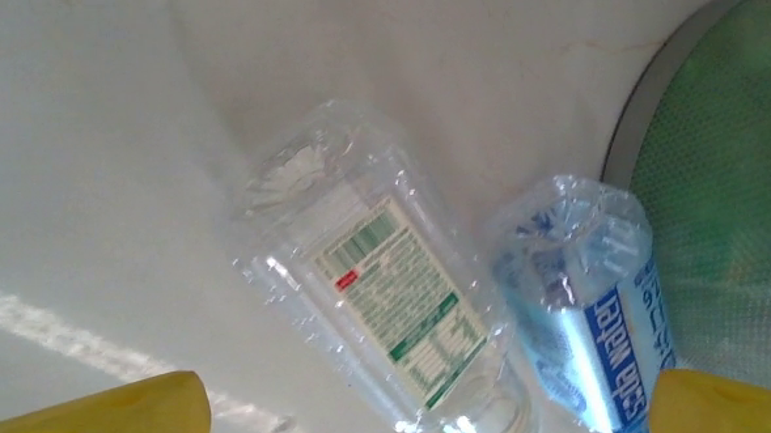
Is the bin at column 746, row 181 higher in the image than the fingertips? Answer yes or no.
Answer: yes
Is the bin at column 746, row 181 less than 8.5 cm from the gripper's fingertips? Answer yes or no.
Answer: no
